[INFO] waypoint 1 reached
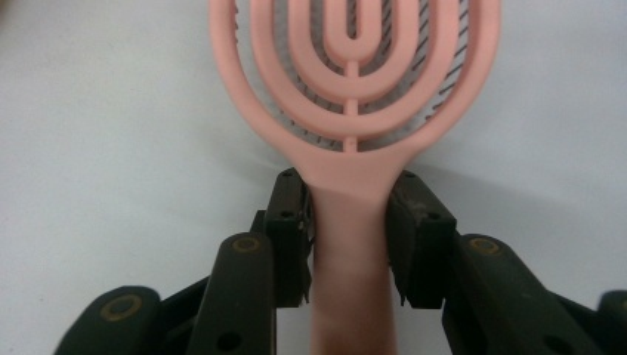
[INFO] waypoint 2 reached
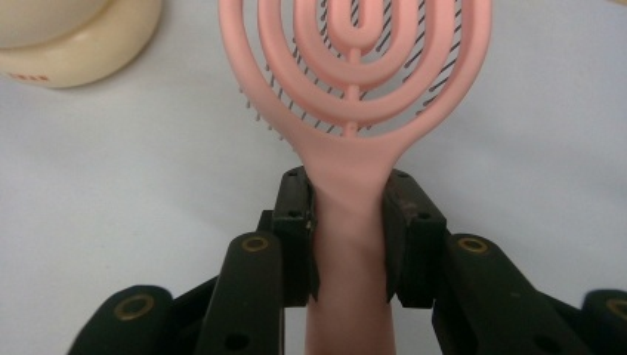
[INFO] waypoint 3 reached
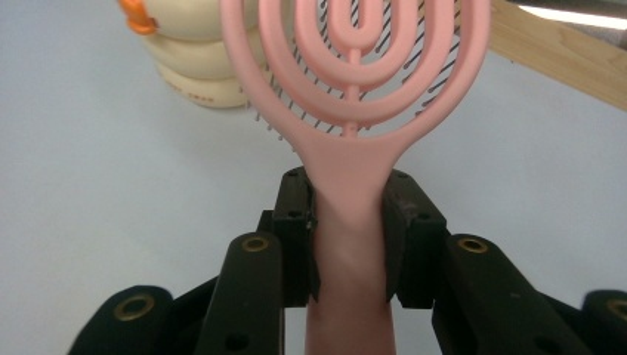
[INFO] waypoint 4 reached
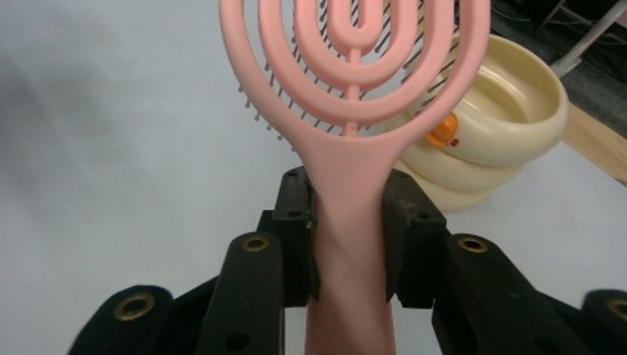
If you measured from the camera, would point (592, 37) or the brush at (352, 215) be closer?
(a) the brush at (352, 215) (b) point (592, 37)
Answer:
(a)
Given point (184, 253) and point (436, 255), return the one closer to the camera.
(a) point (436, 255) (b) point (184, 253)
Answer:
(a)
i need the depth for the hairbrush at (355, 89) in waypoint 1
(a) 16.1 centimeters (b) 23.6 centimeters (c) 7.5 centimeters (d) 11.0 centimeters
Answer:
(c)
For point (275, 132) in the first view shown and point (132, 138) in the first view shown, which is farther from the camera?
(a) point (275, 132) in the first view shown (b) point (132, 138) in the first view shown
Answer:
(b)
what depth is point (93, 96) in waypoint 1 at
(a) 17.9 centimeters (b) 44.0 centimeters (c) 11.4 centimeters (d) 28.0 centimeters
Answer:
(c)
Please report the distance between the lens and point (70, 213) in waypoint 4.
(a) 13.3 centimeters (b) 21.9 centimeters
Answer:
(b)
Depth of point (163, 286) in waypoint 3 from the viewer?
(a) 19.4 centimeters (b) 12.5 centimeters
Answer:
(a)
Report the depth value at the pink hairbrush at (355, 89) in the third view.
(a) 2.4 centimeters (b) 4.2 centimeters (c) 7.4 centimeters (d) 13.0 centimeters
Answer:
(c)
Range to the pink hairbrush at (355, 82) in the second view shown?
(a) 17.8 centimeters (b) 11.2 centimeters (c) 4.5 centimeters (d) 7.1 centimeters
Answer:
(d)
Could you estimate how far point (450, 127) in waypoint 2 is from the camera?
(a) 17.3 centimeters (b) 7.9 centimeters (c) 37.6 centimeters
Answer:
(a)
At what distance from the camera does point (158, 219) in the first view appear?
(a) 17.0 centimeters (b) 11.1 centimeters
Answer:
(b)
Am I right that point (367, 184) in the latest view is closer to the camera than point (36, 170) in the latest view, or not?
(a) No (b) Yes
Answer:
(b)
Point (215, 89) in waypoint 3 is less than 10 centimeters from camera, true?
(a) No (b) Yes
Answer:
(a)
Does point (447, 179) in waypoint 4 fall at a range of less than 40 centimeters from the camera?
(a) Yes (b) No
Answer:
(a)
